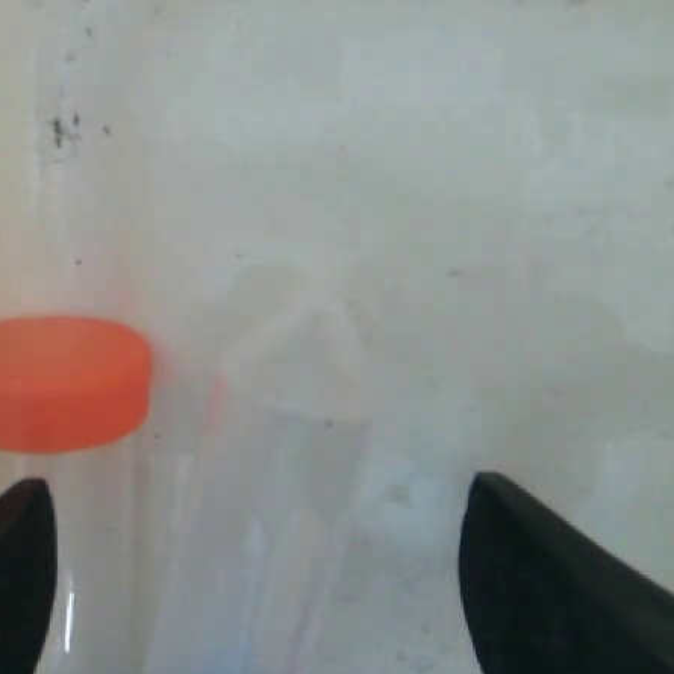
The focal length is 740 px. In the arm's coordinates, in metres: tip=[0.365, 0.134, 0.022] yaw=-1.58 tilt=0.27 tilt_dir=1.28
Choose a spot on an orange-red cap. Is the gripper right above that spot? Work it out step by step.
Orange-red cap: pixel (46, 380)
Going straight down, the gripper lands at: (283, 473)
Offset right in the image ≈ -0.035 m
Offset up in the image ≈ 0.022 m
Image right, in the arm's axes = (cos(yaw), sin(yaw)) = (cos(-1.58), sin(-1.58)) = (-0.009, -1.000)
Image up, in the arm's axes = (-sin(yaw), cos(yaw)) = (1.000, -0.009)
Move = offset right × image right + offset up × image up = -0.035 × (-0.009, -1.000) + 0.022 × (1.000, -0.009) = (0.022, 0.035) m
New position = tip + move = (0.365, 0.134) + (0.022, 0.035) = (0.387, 0.169) m
Length of the move = √(0.022² + 0.035²) = 0.041 m
Lined up (within 0.02 m)? 0.041 ≥ 0.02, so no
